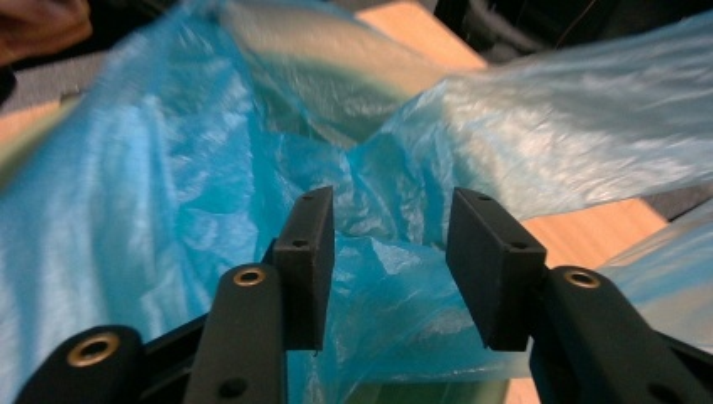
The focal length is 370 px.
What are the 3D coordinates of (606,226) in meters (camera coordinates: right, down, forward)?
(0.256, 0.026, 0.371)

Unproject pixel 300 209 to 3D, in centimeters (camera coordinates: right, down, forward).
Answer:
(-1.4, 0.2, 9.3)

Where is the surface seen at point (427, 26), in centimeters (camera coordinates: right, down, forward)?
(11.0, -26.7, 55.5)

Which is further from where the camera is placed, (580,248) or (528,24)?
(528,24)

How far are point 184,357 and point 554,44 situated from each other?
165.8cm

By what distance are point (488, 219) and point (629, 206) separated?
397 millimetres

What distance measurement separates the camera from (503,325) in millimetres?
77

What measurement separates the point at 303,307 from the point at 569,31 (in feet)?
5.24

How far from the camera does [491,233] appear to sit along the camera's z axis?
0.08 meters

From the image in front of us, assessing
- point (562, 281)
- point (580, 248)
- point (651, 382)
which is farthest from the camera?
point (580, 248)

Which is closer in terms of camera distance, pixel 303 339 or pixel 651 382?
pixel 651 382

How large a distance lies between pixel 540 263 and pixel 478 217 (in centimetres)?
1.9

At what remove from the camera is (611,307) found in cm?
6.0

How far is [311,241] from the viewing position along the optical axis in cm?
7.5

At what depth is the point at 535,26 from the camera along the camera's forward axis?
1.41 metres

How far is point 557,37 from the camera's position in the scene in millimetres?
1363

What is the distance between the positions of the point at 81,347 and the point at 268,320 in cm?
2.7

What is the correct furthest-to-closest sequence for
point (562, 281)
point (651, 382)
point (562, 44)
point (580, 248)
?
point (562, 44), point (580, 248), point (562, 281), point (651, 382)

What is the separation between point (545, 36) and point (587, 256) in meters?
1.35

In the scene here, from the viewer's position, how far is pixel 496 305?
0.08 meters

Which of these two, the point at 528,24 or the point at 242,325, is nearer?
the point at 242,325

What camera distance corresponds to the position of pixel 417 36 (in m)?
0.54

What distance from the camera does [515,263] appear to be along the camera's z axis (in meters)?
0.07
